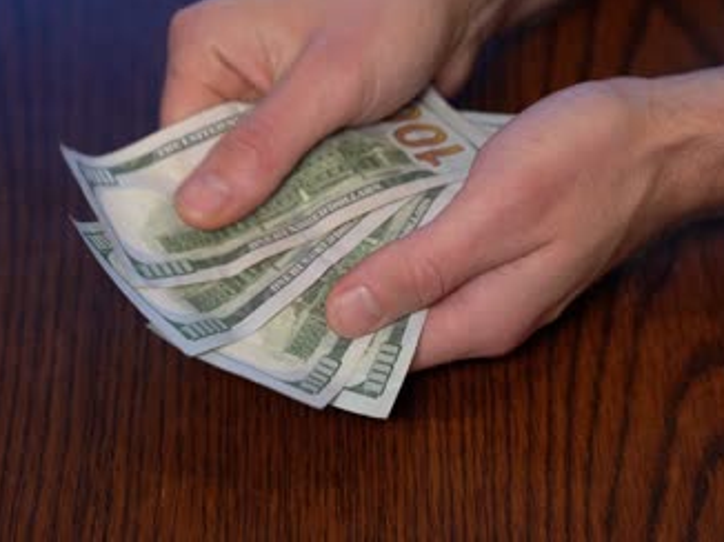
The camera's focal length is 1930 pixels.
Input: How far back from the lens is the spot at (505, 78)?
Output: About 0.814 m.
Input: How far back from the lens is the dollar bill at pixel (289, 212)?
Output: About 0.734 m.
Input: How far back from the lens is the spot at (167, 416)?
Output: About 0.675 m.
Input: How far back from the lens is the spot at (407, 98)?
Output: About 0.772 m.
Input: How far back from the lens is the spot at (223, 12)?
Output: About 0.751 m.
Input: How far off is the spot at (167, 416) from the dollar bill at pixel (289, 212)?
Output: About 0.102 m, straight-line.
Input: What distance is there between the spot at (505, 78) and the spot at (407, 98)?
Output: Straight line: 0.061 m.
